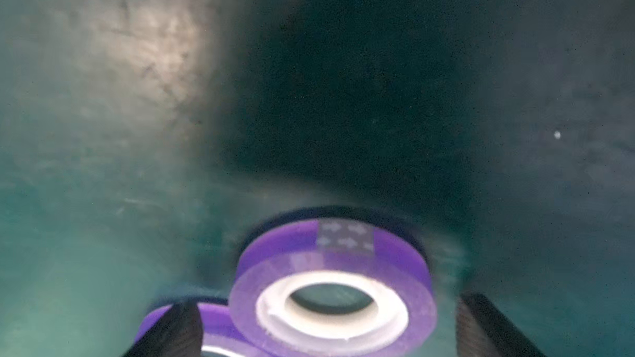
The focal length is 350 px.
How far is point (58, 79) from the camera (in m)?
0.068
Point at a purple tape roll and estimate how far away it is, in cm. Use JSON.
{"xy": [308, 253], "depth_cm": 7.9}
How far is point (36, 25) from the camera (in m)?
0.062
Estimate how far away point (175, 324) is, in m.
0.083
